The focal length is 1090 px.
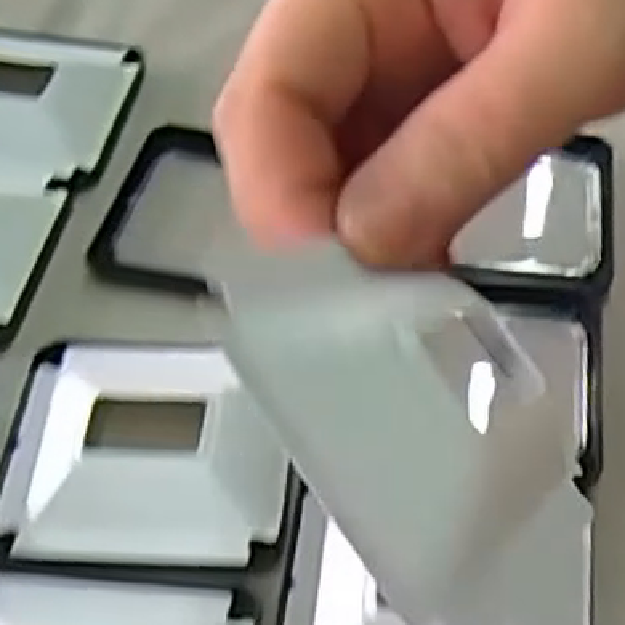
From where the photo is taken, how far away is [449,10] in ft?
0.622

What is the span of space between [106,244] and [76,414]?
7.0cm

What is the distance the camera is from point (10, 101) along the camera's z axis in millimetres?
381

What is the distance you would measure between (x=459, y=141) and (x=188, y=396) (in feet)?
0.486

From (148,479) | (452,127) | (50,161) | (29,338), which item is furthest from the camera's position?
(50,161)

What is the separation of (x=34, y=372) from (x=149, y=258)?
0.053 m

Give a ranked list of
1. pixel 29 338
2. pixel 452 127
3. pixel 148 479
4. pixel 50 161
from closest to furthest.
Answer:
pixel 452 127, pixel 148 479, pixel 29 338, pixel 50 161

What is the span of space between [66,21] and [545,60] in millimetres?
291

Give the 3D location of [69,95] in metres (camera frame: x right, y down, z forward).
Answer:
(-0.084, -0.076, 0.386)

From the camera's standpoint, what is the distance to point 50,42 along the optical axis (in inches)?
15.96

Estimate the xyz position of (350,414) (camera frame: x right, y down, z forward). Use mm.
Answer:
(5, 13, 145)

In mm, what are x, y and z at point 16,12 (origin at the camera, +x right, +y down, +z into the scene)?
(-113, -116, 426)

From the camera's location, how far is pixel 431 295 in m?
0.179

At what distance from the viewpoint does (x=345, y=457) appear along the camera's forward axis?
0.468 feet

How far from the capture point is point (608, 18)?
0.577 ft

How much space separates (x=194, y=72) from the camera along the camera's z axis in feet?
1.356

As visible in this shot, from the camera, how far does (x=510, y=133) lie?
0.585 feet

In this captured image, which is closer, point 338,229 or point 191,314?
point 338,229

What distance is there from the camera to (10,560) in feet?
0.974

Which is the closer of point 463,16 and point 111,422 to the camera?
point 463,16

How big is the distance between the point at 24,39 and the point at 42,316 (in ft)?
0.399

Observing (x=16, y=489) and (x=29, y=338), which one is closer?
(x=16, y=489)
